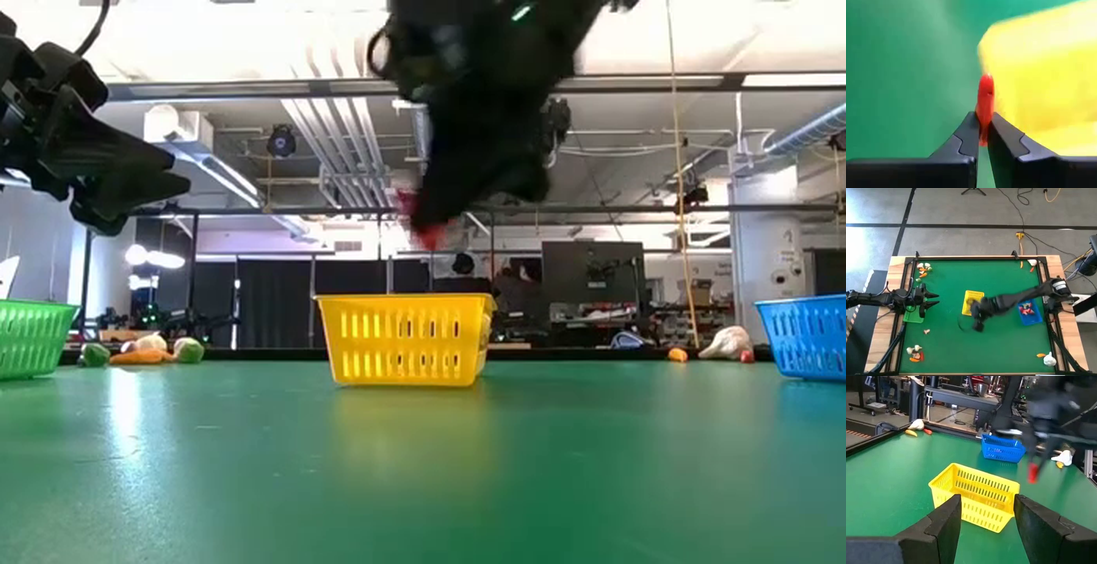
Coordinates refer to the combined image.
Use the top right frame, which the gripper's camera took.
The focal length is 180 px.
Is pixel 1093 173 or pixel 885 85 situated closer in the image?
pixel 1093 173

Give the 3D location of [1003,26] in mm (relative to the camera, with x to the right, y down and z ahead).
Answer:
(39, -84, 224)

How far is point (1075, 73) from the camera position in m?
0.194

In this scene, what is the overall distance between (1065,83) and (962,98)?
11.5 centimetres

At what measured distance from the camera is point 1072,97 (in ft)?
0.628

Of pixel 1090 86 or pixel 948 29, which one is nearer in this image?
pixel 1090 86

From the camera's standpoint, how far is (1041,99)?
197 mm

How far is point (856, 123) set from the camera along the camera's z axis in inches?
9.32

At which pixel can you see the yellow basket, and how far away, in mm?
[1059,74], 197 mm

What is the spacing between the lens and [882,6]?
260mm

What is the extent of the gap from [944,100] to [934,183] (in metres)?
0.189

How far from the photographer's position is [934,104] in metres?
0.223

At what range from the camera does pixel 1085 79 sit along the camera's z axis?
0.191 m

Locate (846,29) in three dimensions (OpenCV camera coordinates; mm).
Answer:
(-186, -97, 264)

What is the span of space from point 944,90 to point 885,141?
98 mm

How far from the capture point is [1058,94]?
0.194 metres

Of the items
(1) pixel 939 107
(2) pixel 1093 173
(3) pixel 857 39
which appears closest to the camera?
(2) pixel 1093 173

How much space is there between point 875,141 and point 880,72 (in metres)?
0.090
